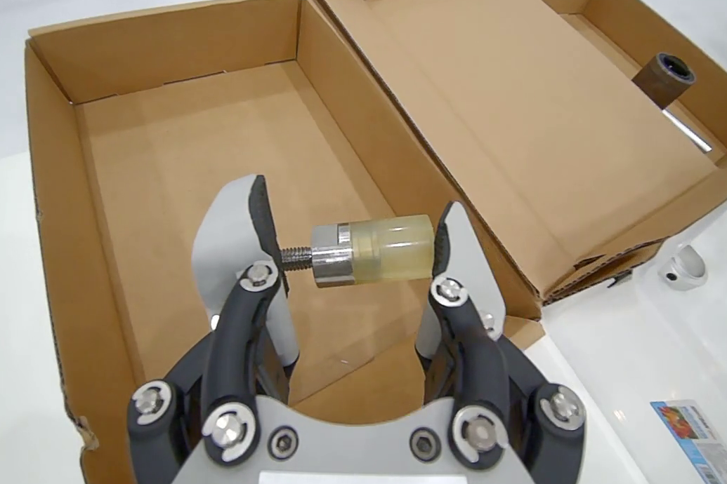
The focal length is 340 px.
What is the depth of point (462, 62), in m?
0.30
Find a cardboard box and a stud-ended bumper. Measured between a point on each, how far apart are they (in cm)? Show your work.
Cardboard box: pixel (49, 226), depth ≈ 16.4 cm
Stud-ended bumper: pixel (376, 253), depth ≈ 13.3 cm
Difference across the image ≈ 16.4 cm
Depth difference = 16.4 - 13.3 = 3.1 cm
Straight-line distance = sqrt(difference across the image^2 + depth difference^2) = sqrt(16.4^2 + 3.1^2) = 16.7 cm
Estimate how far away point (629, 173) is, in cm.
26.1
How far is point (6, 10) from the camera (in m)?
1.20
